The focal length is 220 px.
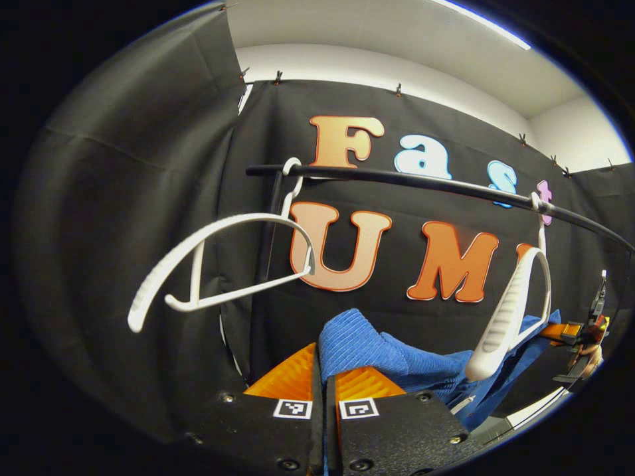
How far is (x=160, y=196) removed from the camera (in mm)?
403

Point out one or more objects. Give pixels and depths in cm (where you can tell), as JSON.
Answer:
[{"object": "white hanger", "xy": [510, 311]}, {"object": "black rail", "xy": [434, 183], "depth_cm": 20.2}, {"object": "blue garment", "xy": [397, 357]}]

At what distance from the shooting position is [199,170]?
53.9cm

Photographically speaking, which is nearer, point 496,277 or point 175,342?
point 175,342

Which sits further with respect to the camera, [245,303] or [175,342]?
[245,303]

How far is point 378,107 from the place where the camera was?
25.83 inches

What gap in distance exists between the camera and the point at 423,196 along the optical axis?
620 mm

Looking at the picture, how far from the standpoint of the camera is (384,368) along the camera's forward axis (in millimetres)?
99

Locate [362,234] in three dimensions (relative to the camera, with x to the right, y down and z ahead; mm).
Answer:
(136, -12, 635)

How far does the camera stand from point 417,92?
2.187ft

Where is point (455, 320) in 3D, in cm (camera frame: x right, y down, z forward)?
(50.1, 34.6, 60.1)

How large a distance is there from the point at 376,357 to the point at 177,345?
0.66m

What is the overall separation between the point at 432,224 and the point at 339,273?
350mm

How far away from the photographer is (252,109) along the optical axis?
0.69 metres

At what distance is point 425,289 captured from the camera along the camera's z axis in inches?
24.14

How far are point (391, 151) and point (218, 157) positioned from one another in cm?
59.3

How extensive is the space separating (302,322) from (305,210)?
0.43 m

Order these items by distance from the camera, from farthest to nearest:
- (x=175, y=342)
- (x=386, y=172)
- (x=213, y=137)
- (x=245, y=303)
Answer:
(x=245, y=303), (x=213, y=137), (x=175, y=342), (x=386, y=172)
